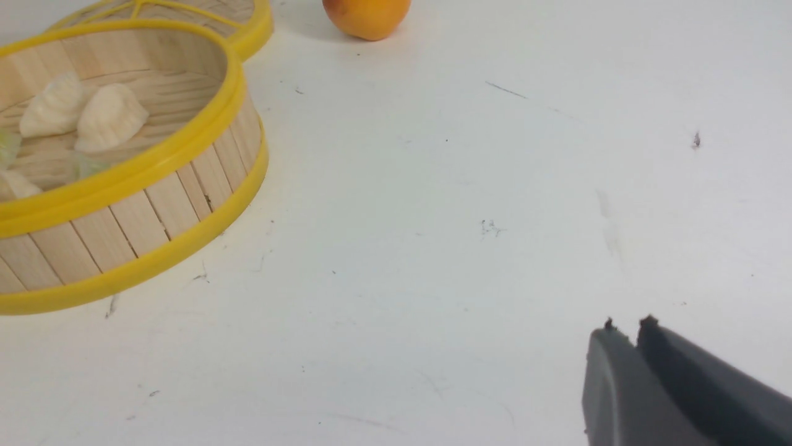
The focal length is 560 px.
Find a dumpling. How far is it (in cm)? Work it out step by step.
Position in the image: (109, 116)
Opposite edges: (78, 150), (134, 94)
Apparent size = √((134 − 78)² + (150 − 94)²) = 79 px
Physical size ≈ 5.1 cm
Depth = focal length × physical size / apparent size = 560 × 5.1 / 79 = 36.2 cm
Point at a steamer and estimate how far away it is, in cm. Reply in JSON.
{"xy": [123, 217], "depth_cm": 28.5}
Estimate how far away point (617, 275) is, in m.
0.283
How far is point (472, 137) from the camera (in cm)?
38.3
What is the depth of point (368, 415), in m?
0.239
